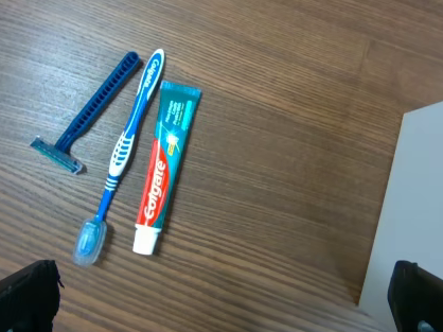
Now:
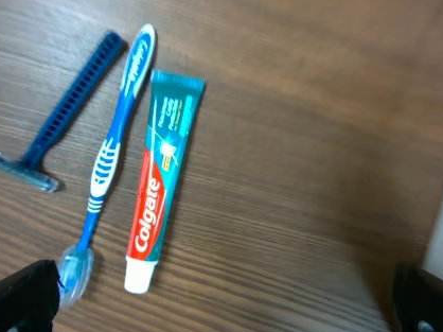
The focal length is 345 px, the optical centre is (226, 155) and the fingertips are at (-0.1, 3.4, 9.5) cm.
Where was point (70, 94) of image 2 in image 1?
[97, 96]
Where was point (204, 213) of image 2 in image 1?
[198, 194]
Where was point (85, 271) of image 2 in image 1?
[99, 239]
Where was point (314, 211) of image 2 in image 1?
[286, 194]
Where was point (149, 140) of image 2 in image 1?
[158, 132]
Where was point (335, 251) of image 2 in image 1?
[304, 227]
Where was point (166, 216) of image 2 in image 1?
[169, 195]
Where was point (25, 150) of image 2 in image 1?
[57, 139]
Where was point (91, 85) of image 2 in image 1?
[114, 91]
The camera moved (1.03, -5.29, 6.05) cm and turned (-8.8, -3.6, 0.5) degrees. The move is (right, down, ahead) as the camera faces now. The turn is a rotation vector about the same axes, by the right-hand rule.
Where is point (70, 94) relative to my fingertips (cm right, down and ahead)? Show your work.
Match in image 1: (97, 96)
Lens distortion: small
Corrected for the turn = (97, 96) rotated by (8.8, 3.6, -0.5) degrees = (116, 43)
Parallax in y = 43 - 94 = -51 px
Pixels from centre = 43 - 155 = -112 px
Depth = (focal length * move down - pixels from centre * move ahead) / parallax = (345 * (-5.29) - (-112) * 6.05) / (-51) = (-1825.05 - (-677.6)) / (-51) = -1147.45 / (-51) = 22.5 cm
Right of the camera = (x - centre x) * depth / focal length = (70 - 226) * 22.5 / 345 = -10.2 cm
Down from the camera = (y - centre y) * depth / focal length = (94 - 155) * 22.5 / 345 = -4.0 cm
Offset = (right, down, depth) - fingertips = (-10.2, -4.0, 22.5) - (-0.1, 3.4, 9.5) = (-10.1, -7.4, 13.0) cm
Between the fingers? no
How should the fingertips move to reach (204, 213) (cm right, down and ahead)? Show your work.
Match in image 1: (198, 194)
Lens distortion: small
Corrected for the turn = (198, 194) rotated by (8.8, 3.6, -0.5) degrees = (220, 141)
Parallax in y = 141 - 213 = -72 px
Pixels from centre = 141 - 155 = -14 px
Depth = (focal length * move down - pixels from centre * move ahead) / parallax = (345 * (-5.29) - (-14) * 6.05) / (-72) = (-1825.05 - (-84.7)) / (-72) = -1740.35 / (-72) = 24.2 cm
Right of the camera = (x - centre x) * depth / focal length = (204 - 226) * 24.2 / 345 = -1.5 cm
Down from the camera = (y - centre y) * depth / focal length = (213 - 155) * 24.2 / 345 = 4.1 cm
Offset = (right, down, depth) - fingertips = (-1.5, 4.1, 24.2) - (-0.1, 3.4, 9.5) = (-1.4, 0.7, 14.7) cm
Between the fingers? no
